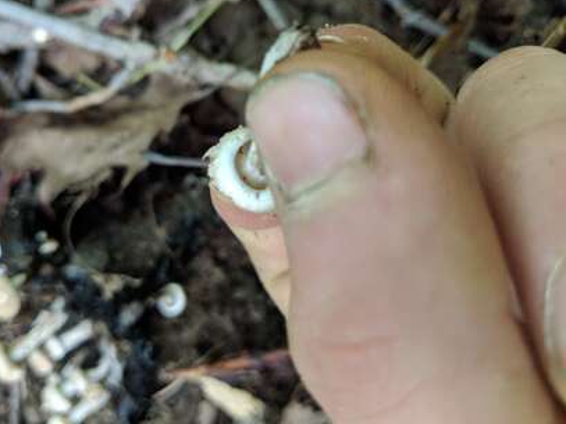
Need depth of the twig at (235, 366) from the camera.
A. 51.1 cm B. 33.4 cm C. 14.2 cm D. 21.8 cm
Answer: B. 33.4 cm
